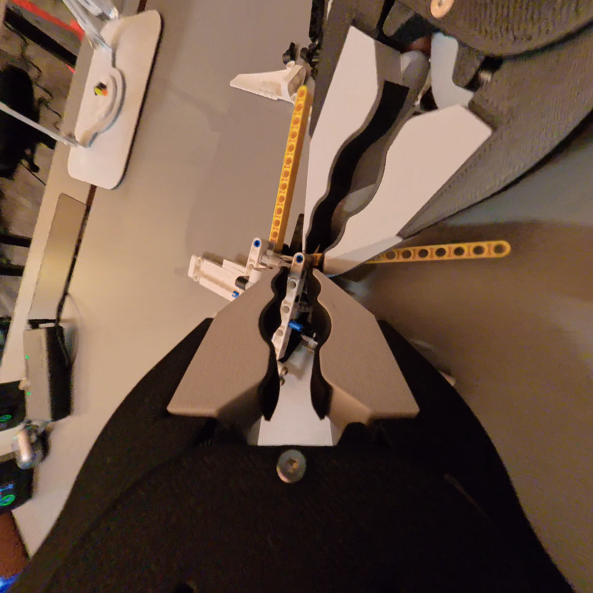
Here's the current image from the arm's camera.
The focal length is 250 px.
Depth estimate for pixel (157, 87), please. Round it. -> 30 cm
How far into the scene is pixel (126, 342), counting from the camera? Round it. -> 30 cm
How much farther into the scene does pixel (51, 1) lie than pixel (101, 288)? Round it. -> 202 cm
